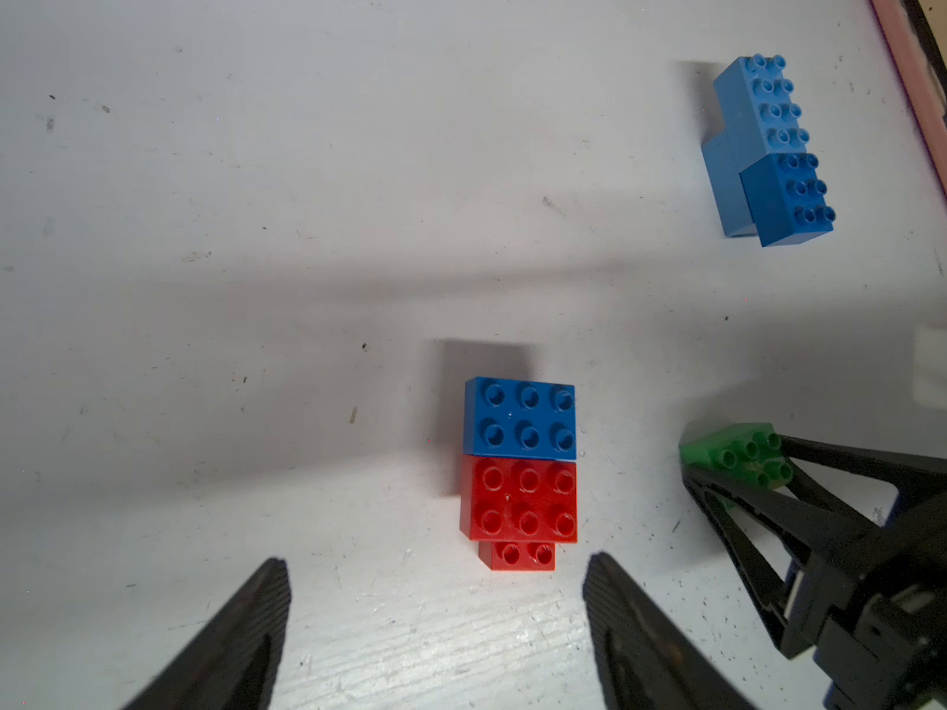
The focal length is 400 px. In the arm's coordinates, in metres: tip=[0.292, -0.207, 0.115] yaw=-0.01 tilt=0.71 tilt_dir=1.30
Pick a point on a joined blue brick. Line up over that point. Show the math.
Joined blue brick: at (519, 419)
Where the gripper would land: (385, 505)
Error right in the picture ≈ 0.054 m
Error up in the picture ≈ 0.038 m
Picture right, in the arm's axes = (cos(yaw), sin(yaw)) = (cos(-0.01), sin(-0.01)) = (1.000, -0.010)
Picture up, in the arm's axes = (-sin(yaw), cos(yaw)) = (0.010, 1.000)
Move = error right × picture right + error up × picture up = 0.054 × (1.000, -0.010) + 0.038 × (0.010, 1.000) = (0.054, 0.037) m
Goal = tip + move = (0.292, -0.207) + (0.054, 0.037) = (0.346, -0.170) m
Length of the move = √(0.054² + 0.037²) = 0.065 m
Lined up to begin with (within 0.02 m)? 0.065 ≥ 0.02, so no
